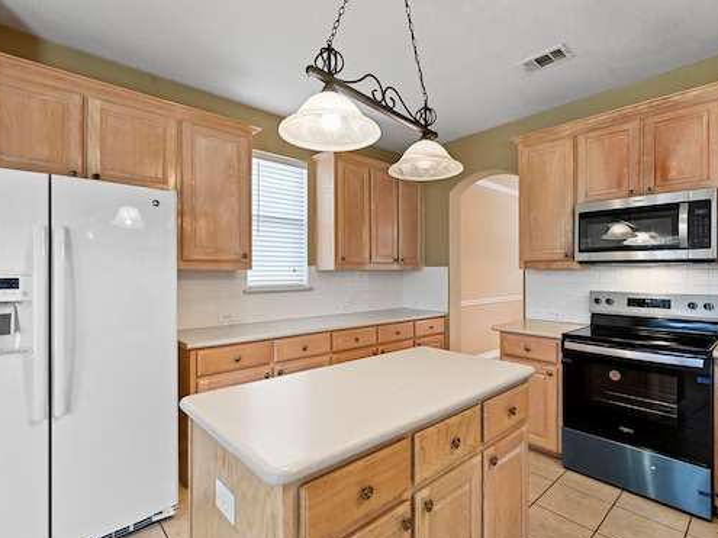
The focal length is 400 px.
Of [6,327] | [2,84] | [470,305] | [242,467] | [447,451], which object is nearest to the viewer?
[242,467]

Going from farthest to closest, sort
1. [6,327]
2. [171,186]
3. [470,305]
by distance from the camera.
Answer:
1. [470,305]
2. [171,186]
3. [6,327]

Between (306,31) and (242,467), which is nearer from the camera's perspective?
(242,467)

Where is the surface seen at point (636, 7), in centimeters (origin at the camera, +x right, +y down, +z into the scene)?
(147, -138, 203)

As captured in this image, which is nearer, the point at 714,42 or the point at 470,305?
the point at 714,42

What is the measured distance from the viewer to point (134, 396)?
2.10 meters

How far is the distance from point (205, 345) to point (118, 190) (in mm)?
1000

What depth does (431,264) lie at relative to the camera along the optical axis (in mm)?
4357

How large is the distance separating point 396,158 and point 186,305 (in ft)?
8.99

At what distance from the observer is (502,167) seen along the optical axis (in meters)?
3.70

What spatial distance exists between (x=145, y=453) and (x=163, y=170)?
1.69 m

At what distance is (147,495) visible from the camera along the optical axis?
2143 millimetres

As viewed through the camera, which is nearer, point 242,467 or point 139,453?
point 242,467

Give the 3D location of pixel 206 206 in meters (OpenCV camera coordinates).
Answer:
(-1.05, -0.43, 2.82)

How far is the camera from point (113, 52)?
261 centimetres

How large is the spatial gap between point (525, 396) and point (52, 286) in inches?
86.7

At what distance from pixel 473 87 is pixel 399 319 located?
202 cm

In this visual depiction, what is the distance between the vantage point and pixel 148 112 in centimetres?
259

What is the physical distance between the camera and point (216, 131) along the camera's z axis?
9.44ft

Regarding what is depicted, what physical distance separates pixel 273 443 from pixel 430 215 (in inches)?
145

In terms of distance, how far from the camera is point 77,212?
1.98 m

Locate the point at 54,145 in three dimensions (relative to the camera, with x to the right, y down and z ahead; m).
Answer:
(-1.67, -0.68, 2.28)

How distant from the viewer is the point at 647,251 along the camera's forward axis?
8.11 feet
